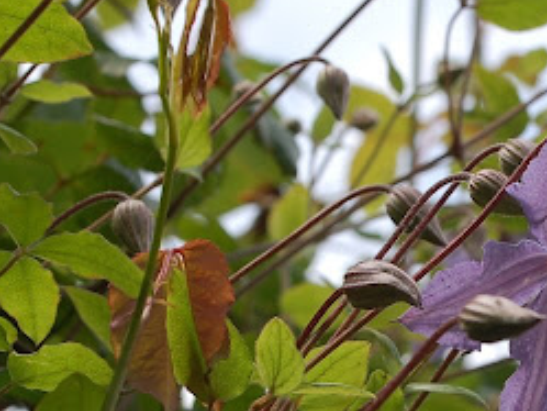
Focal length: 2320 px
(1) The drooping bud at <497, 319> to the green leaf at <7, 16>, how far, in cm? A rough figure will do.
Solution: It comes to 12 centimetres.
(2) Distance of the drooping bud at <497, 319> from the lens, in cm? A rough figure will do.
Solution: Approximately 43 centimetres.
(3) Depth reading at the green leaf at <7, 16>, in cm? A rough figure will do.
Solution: Close to 47 centimetres.
